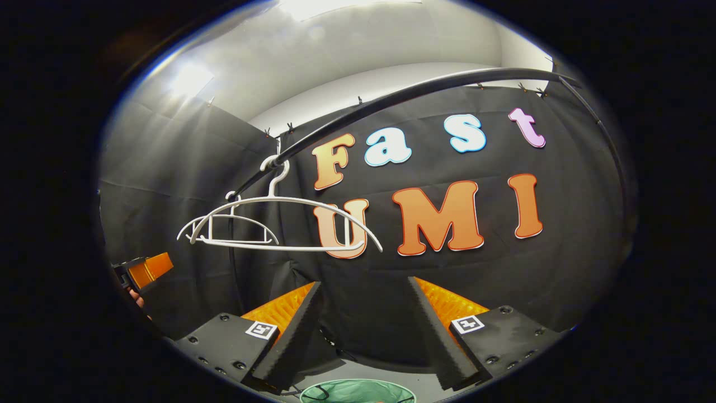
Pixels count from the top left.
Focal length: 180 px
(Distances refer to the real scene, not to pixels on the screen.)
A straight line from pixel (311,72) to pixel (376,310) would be 274.3 centimeters long.
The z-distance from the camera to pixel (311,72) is 162.6 centimeters.
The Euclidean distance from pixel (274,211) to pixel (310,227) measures 27.0 centimeters.
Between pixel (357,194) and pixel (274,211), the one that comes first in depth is pixel (357,194).
